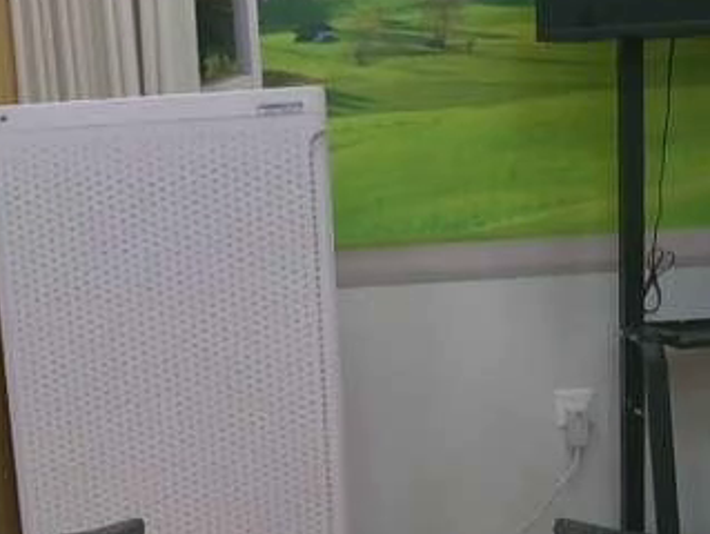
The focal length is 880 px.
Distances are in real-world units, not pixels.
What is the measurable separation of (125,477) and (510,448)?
919 millimetres

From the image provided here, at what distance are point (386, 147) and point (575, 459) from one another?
81.6 cm

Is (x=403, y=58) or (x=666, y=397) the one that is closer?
(x=666, y=397)

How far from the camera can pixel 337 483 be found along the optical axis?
144.7 cm

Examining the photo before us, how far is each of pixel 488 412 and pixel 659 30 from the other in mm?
858

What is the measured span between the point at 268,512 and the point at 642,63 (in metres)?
1.126

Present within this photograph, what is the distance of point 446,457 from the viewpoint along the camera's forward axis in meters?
1.984

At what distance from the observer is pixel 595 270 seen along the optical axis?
195.7cm

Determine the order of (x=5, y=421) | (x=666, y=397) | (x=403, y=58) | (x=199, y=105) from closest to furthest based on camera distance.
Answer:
(x=199, y=105) → (x=5, y=421) → (x=666, y=397) → (x=403, y=58)

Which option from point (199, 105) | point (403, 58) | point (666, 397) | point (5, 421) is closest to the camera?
point (199, 105)

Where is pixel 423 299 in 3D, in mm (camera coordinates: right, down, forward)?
(150, 75, 1955)

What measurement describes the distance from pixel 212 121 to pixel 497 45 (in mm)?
772

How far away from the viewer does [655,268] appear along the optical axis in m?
1.936

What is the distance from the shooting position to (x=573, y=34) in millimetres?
1663

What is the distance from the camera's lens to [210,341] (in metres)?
1.426

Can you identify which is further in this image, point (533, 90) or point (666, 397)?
point (533, 90)

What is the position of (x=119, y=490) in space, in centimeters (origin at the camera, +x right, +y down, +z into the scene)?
(-39.9, 37.9, 144.0)

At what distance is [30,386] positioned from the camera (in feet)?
4.681

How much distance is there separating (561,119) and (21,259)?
1152mm

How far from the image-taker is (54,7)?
5.722ft

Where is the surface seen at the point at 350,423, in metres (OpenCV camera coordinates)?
(-0.012, 0.357, 1.966)

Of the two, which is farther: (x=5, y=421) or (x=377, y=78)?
(x=377, y=78)

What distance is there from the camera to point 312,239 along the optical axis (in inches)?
55.85
